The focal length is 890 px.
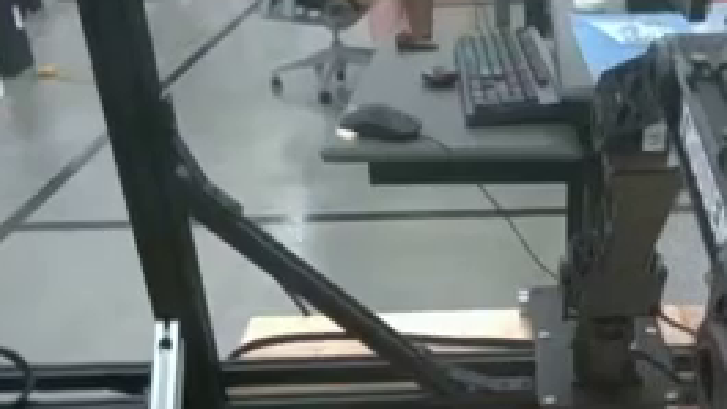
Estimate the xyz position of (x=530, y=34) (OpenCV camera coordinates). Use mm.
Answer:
(303, -303, 1609)

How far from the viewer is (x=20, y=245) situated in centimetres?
329.9

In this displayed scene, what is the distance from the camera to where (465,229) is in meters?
3.15

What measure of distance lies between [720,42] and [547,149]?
81.4cm

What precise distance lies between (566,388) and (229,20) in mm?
4965

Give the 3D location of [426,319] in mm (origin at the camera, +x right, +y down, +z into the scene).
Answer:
(68, 122, 938)

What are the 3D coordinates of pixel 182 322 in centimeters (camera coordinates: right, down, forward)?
(-14.8, 10.1, 77.8)

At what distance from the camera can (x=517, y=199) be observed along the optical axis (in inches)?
132.05

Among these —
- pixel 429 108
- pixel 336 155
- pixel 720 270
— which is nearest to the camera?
pixel 720 270

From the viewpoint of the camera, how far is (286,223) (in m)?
3.32

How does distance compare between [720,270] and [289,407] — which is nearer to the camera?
[720,270]

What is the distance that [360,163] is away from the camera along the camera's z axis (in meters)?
1.24

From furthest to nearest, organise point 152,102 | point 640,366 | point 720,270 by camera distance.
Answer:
point 640,366 > point 152,102 > point 720,270

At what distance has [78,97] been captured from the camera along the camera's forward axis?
488.7 centimetres

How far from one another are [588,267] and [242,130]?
365.0cm

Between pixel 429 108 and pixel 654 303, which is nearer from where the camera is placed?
pixel 654 303

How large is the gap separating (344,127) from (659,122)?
0.89m

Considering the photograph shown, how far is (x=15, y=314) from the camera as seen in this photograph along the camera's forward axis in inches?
112.19

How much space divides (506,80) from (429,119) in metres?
0.15

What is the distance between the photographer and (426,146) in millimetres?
1242

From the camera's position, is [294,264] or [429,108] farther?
[429,108]

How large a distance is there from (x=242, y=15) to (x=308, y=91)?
43.33 inches

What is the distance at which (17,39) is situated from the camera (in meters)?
5.04
